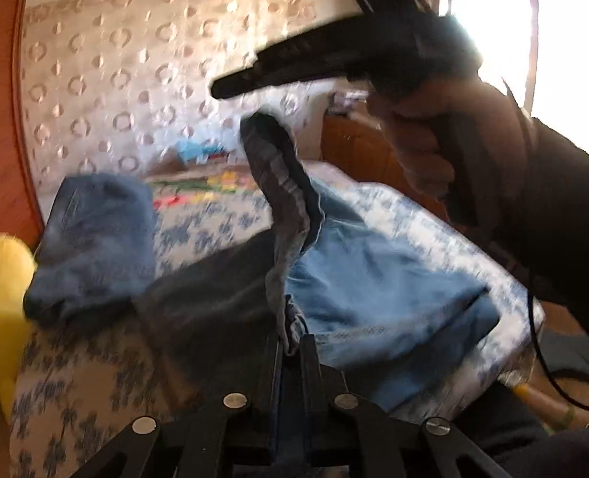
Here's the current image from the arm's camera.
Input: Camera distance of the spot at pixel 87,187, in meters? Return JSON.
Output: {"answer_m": 0.383}
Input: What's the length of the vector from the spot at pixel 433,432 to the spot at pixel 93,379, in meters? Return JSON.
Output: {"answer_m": 0.279}
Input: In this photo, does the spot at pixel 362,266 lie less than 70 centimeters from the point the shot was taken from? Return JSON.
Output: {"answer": true}
